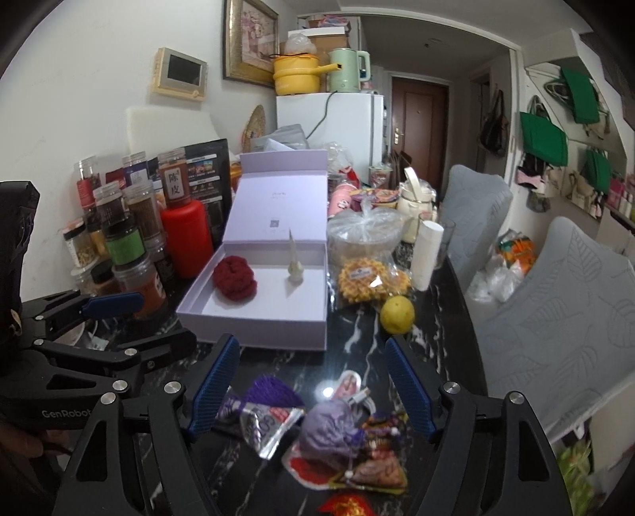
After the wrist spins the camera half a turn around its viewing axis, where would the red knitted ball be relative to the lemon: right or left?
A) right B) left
A
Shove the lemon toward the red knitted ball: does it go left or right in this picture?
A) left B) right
A
